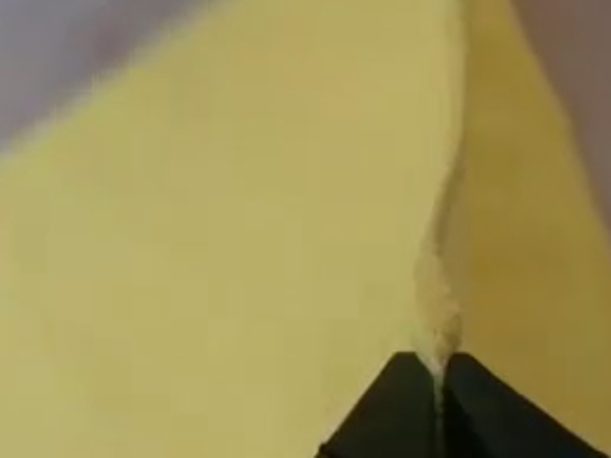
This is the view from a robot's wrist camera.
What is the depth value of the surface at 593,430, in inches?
5.8
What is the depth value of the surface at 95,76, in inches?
11.9
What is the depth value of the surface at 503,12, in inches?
7.7
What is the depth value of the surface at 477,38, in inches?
7.7
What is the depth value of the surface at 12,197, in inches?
11.3
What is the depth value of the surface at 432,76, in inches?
7.7
